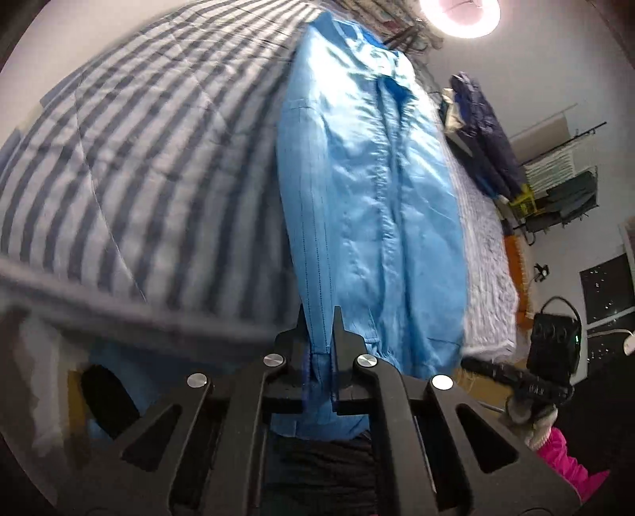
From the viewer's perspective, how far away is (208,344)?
11.7 cm

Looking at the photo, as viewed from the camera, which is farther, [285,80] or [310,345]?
[285,80]

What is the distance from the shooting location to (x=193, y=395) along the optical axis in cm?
5.8

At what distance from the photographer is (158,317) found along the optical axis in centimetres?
10.5

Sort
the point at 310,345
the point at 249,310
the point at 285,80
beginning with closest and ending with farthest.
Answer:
the point at 310,345, the point at 249,310, the point at 285,80

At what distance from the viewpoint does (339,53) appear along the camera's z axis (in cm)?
30.4

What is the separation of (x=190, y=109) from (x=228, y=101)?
0.117 feet

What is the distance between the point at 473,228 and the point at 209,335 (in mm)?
488

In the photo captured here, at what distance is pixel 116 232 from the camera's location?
0.101 metres

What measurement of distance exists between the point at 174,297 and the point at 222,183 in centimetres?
8.0

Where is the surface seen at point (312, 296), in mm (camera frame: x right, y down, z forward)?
(-3, 21, 111)

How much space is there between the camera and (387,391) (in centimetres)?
6.4

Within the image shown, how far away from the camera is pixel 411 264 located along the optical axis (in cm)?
23.4

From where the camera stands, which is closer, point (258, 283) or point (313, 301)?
point (313, 301)

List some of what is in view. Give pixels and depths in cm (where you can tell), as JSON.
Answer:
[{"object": "blue garment", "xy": [368, 190]}, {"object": "striped bed", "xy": [118, 158], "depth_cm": 10.8}]

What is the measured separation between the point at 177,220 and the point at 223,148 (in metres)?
0.066

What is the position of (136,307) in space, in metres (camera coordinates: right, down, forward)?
(-0.096, 0.030, 0.100)

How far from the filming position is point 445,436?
4.6cm
